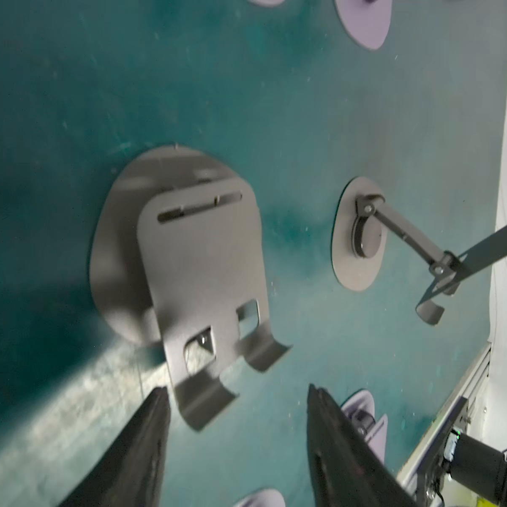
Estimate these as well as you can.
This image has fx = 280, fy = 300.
Input: Still short of the round base disc at x=168, y=167 after the jaws advance 2.3 cm straight ahead?
Output: yep
Input: According to the camera on the gripper, do we move up or down to point at the round base disc at x=168, y=167?
Output: up
Input: The round base disc at x=168, y=167, left or right of the fingertips, and how much? [cm] Leave out the unit. Positive means right.
Output: -3.0
